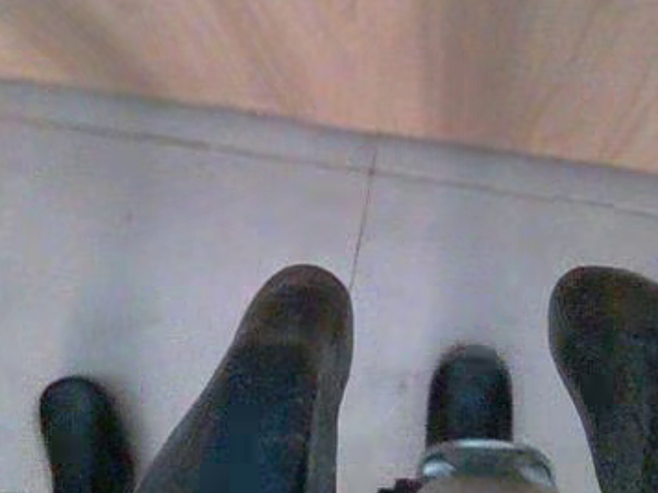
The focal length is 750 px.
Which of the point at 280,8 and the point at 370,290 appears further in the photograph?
the point at 370,290

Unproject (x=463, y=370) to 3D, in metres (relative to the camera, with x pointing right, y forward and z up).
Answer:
(0.117, 0.637, -0.108)

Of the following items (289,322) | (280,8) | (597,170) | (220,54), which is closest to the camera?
(289,322)

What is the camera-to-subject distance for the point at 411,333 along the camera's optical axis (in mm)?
672

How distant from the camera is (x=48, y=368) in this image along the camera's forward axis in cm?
70.8

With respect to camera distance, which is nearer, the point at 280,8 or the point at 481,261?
the point at 280,8

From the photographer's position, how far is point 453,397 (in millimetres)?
628

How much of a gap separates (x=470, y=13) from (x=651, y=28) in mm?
93

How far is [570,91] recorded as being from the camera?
47.3cm

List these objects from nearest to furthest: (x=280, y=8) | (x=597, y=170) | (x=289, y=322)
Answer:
1. (x=289, y=322)
2. (x=280, y=8)
3. (x=597, y=170)

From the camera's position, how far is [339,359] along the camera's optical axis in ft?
0.283

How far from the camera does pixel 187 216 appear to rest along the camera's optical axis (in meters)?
0.701

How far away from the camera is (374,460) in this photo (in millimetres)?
669

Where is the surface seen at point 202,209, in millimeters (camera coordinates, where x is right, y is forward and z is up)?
(-118, 701, 35)

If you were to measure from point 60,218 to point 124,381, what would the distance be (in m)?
0.167

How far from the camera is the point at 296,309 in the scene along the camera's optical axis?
3.29 inches

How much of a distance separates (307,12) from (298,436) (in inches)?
15.61

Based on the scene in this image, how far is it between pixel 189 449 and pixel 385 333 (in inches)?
24.43

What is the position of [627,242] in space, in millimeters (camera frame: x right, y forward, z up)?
(266, 641, 3)

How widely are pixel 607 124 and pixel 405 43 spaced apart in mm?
179

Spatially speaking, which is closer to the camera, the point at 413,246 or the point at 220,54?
the point at 220,54

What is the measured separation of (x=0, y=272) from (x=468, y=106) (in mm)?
472

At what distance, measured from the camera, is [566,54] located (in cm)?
41.6
